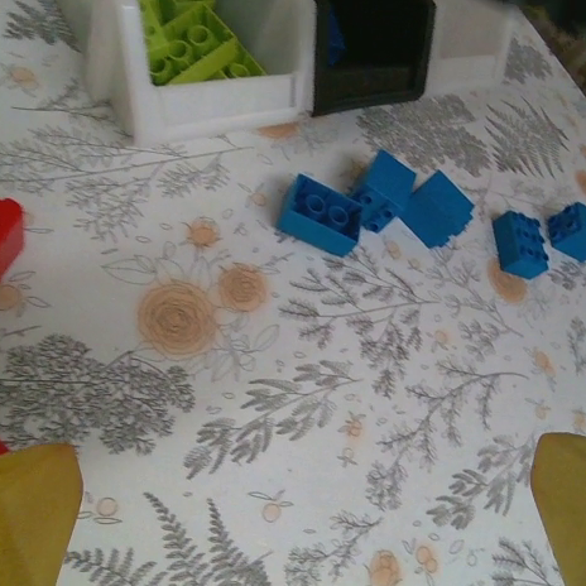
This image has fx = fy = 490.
1. In a right-to-left scan of the image, is the black container at 385,17 met after or before the midpoint? Answer in JSON.
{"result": "before"}
2. Claim one: the blue lego at 318,216 sits left of the blue brick at 517,233. Claim two: the blue lego at 318,216 sits right of the blue brick at 517,233. Which claim is true, the second claim or the first claim? Answer in JSON.
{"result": "the first claim"}
3. Scanning the photo from the right edge inward, does the blue brick at 517,233 show up earlier than the blue lego at 318,216? Answer in JSON.
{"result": "yes"}
